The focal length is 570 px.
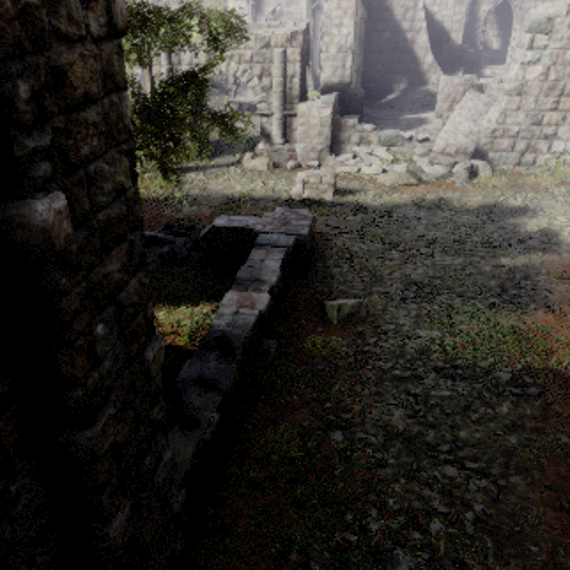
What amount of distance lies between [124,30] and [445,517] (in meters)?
6.93

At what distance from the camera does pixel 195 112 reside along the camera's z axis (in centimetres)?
1062

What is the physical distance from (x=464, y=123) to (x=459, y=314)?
12.5 meters

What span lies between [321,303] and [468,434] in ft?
14.9

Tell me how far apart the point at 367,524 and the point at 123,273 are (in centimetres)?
515

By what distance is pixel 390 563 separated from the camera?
274 inches

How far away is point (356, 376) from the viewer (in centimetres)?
1046

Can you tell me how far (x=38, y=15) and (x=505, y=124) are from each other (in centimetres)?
2103

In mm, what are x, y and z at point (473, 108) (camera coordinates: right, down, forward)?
(7094, -6739, 23733)

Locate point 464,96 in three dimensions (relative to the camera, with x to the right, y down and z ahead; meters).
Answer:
(6.96, -7.45, 24.45)

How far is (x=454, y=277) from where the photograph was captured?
14.1m

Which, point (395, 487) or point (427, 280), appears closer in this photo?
point (395, 487)

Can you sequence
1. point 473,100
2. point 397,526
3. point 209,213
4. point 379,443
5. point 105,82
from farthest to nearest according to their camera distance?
point 473,100
point 209,213
point 379,443
point 397,526
point 105,82

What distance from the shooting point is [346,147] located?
75.7 feet

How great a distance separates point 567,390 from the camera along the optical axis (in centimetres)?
1024

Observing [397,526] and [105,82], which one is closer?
[105,82]

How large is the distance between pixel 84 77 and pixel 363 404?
7660 millimetres

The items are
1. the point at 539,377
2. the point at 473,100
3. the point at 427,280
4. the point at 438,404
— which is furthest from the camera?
the point at 473,100

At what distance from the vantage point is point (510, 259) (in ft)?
49.7

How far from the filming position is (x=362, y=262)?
14725 mm

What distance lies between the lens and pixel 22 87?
2.74 metres

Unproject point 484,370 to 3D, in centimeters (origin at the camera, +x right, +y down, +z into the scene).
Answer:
(347, 158, 1069)

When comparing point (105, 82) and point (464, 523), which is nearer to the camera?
point (105, 82)
